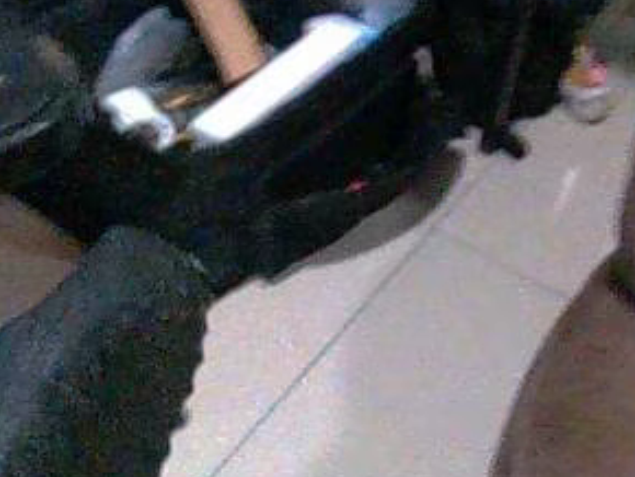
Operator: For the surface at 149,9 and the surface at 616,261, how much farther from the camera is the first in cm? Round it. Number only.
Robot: 62
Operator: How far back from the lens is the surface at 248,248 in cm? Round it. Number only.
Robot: 100
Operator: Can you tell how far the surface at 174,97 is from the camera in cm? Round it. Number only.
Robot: 123
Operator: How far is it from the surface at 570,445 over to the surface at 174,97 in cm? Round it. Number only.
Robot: 86
